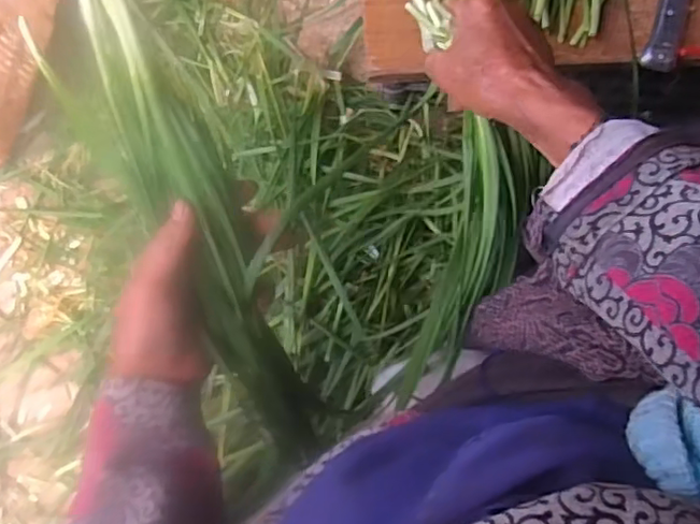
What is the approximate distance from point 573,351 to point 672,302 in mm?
77

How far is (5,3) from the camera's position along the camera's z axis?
0.81m

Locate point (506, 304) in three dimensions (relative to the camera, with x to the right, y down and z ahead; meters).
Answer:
(0.108, 0.028, 0.435)

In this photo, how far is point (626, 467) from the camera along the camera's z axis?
0.33 meters

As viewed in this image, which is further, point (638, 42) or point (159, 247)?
point (638, 42)

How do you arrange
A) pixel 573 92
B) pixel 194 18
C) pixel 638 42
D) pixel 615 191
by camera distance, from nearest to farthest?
pixel 615 191
pixel 573 92
pixel 638 42
pixel 194 18

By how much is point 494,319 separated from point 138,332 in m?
0.23

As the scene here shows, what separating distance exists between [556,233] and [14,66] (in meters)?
0.79

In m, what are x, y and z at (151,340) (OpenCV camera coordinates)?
(-0.123, 0.048, 0.418)

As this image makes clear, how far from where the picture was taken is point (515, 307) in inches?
16.83

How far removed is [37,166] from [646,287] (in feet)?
2.73

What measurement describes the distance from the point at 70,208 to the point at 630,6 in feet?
2.41

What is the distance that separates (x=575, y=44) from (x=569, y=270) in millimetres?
305

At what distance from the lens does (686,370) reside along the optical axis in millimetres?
307

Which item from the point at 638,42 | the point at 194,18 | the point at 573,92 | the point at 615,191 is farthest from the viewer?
the point at 194,18

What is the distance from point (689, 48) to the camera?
1.873 ft

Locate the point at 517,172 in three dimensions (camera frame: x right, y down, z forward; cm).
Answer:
(13.1, -7.0, 49.3)

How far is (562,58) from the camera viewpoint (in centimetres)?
58.2

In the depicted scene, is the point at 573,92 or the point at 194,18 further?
the point at 194,18

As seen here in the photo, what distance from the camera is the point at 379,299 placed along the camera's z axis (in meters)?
0.72

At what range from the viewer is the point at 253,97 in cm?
82.6

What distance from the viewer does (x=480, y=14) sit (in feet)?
1.38

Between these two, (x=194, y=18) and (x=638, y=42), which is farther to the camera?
(x=194, y=18)
